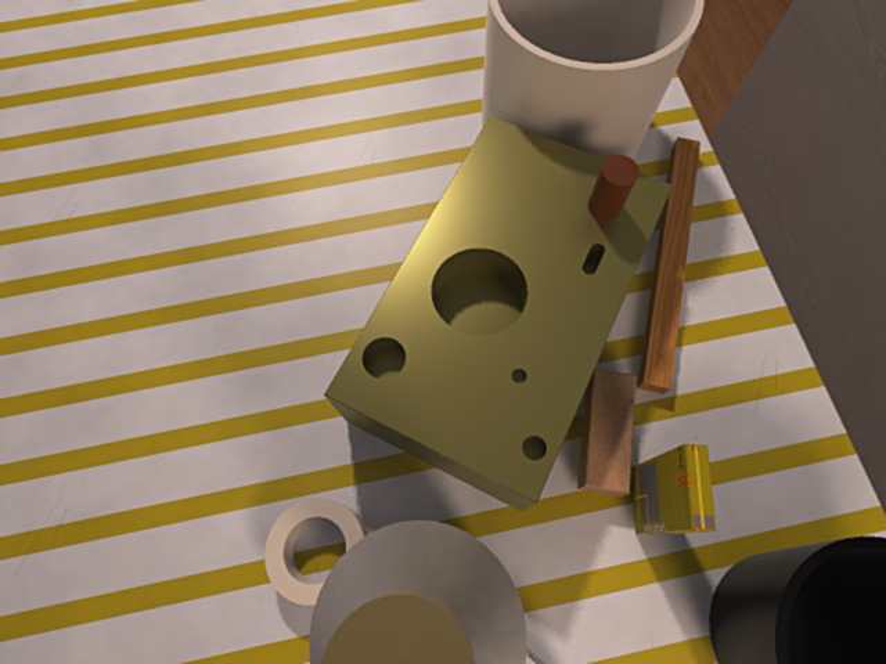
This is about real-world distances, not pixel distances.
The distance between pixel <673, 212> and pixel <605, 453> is 6.5 in.
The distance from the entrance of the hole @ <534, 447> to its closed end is 0.5 in.
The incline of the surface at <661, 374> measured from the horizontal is 0°.
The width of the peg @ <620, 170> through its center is 0.7 in.
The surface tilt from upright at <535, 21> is 1°.
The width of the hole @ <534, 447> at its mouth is 0.4 in.
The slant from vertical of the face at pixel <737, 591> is 5°.
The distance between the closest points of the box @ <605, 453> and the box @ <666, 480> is 0.2 in.
